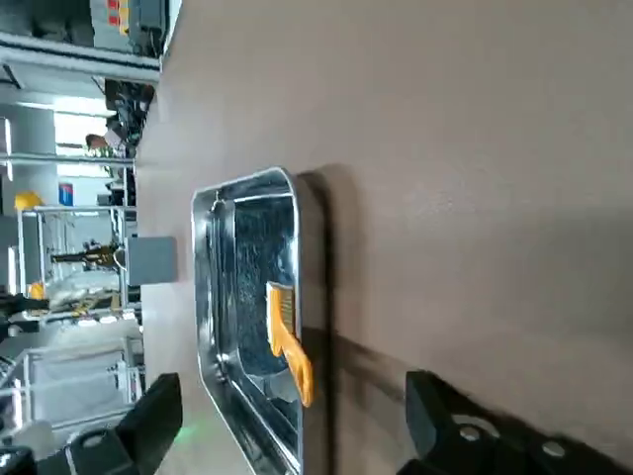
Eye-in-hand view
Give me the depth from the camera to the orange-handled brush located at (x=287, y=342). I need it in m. 0.188
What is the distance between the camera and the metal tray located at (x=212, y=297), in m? 0.420
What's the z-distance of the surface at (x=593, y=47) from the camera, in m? 0.089
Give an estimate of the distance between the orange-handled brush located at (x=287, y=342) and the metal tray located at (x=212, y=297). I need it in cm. 25.3
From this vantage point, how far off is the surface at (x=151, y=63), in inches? 29.1
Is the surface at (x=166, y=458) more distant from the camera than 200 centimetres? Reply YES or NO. NO.
